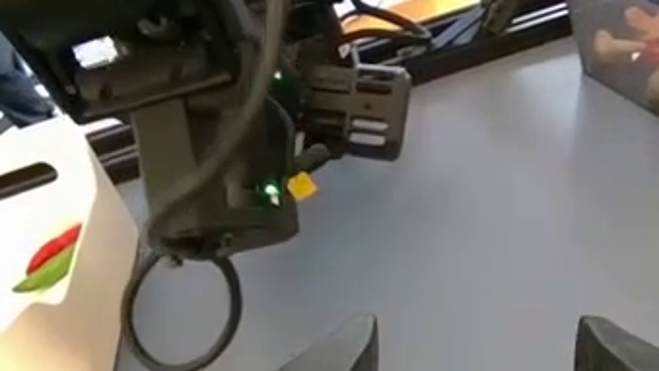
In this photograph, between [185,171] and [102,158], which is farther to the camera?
[102,158]

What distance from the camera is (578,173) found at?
1.228 feet

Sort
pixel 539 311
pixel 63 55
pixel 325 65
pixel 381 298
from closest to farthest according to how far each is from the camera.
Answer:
pixel 63 55 < pixel 539 311 < pixel 381 298 < pixel 325 65

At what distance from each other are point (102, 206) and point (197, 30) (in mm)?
231

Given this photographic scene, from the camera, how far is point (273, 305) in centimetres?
38.1

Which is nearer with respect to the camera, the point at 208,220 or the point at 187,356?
the point at 208,220

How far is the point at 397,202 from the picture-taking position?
414 millimetres

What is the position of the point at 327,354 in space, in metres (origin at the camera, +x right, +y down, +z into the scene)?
(0.000, 0.023, 0.086)

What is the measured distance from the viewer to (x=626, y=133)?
387 mm

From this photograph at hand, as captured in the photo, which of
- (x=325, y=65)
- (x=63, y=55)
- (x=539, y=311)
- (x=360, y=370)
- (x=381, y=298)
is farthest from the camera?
(x=325, y=65)

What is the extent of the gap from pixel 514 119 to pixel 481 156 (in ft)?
0.143

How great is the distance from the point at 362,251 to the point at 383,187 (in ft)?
0.197

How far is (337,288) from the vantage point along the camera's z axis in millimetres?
372

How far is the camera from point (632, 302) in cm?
29.0

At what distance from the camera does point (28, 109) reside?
8.083ft

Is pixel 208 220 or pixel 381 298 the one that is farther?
pixel 381 298

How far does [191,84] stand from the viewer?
250mm

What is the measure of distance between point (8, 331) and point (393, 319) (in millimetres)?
187

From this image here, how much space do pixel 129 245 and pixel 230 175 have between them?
0.241m

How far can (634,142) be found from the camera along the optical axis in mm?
378

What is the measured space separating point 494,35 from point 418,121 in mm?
101

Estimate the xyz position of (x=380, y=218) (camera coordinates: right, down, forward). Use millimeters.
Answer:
(34, 22, 408)

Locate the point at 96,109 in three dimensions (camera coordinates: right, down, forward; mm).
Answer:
(-85, -28, 253)
